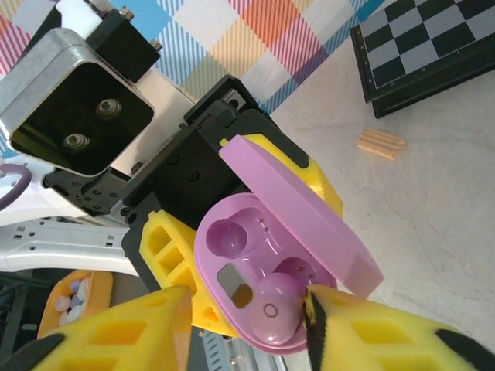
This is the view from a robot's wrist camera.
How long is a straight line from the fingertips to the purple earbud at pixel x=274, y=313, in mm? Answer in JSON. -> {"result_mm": 9}
